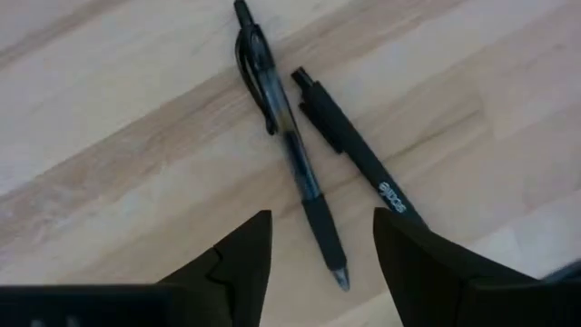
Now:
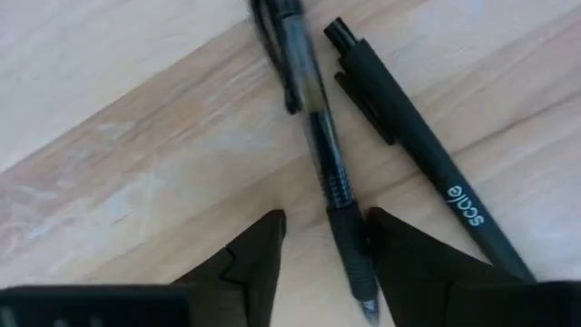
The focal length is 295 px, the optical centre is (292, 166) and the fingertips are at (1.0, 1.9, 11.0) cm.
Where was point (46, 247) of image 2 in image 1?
[68, 233]
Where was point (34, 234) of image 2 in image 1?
[62, 224]
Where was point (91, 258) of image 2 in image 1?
[106, 244]
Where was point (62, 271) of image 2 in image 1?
[79, 256]
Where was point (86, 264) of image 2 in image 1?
[102, 250]
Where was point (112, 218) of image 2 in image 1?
[127, 211]
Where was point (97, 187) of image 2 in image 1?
[116, 186]
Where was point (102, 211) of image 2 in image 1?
[118, 205]
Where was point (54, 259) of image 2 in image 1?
[75, 245]
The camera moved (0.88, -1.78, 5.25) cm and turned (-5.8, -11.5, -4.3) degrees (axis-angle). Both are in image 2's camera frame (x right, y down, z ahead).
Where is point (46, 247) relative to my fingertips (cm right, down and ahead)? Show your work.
Same point in image 1: (68, 233)
Lens distortion: small
Without the rotation = (68, 233) rotated by (5.8, 11.5, 4.3) degrees = (150, 184)
Parallax in x = 150 - 46 = 104 px
Pixels from centre = 150 - 292 = -142 px
Depth = (focal length · move right - pixels from centre · move ahead) / parallax = (295 · 0.88 - (-142) · 5.25) / 104 = (259.6 - (-745.5)) / 104 = 1005.1 / 104 = 9.7 cm
Right of the camera = (x - centre x) · depth / focal length = (46 - 292) · 9.7 / 295 = -8.1 cm
Down from the camera = (y - centre y) · depth / focal length = (247 - 166) · 9.7 / 295 = 2.7 cm
From the fingertips = (right, down, depth) - fingertips = (-8.1, 2.7, 9.7) - (1.0, 1.9, 11.0) = (-9.1, 0.8, -1.3) cm
Would closing now pinch that exact spot? no
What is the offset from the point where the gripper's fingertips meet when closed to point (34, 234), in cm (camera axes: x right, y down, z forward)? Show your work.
Same point in image 1: (62, 224)
Lens distortion: small
Without the rotation = (62, 224) rotated by (5.8, 11.5, 4.3) degrees = (145, 175)
Parallax in x = 145 - 34 = 111 px
Pixels from centre = 145 - 292 = -147 px
Depth = (focal length · move right - pixels from centre · move ahead) / parallax = (295 · 0.88 - (-147) · 5.25) / 111 = (259.6 - (-771.75)) / 111 = 1031.35 / 111 = 9.3 cm
Right of the camera = (x - centre x) · depth / focal length = (34 - 292) · 9.3 / 295 = -8.1 cm
Down from the camera = (y - centre y) · depth / focal length = (234 - 166) · 9.3 / 295 = 2.1 cm
From the fingertips = (right, down, depth) - fingertips = (-8.1, 2.1, 9.3) - (1.0, 1.9, 11.0) = (-9.1, 0.2, -1.7) cm
Would closing now pinch that exact spot? no
